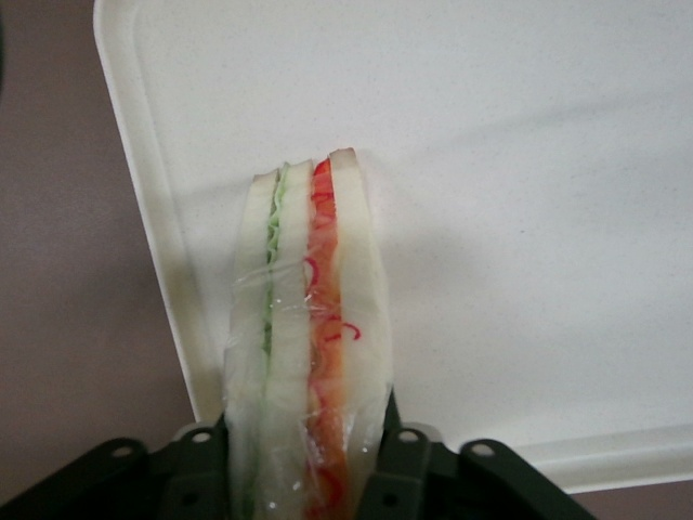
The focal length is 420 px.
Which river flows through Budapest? The Danube
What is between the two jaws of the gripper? A wrapped sandwich
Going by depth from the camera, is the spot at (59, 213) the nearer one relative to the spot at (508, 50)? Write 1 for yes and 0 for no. 0
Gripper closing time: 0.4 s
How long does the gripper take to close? The gripper takes 0.4 s to close.
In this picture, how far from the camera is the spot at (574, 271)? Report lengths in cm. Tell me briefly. Its depth is about 18.8 cm.
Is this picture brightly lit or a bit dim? It's a bit dim, with soft, muted light and faint shadows.
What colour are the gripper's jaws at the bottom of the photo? The gripper's jaws are black.
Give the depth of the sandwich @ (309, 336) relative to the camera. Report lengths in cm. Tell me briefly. The camera is 12.5 cm from the sandwich @ (309, 336).
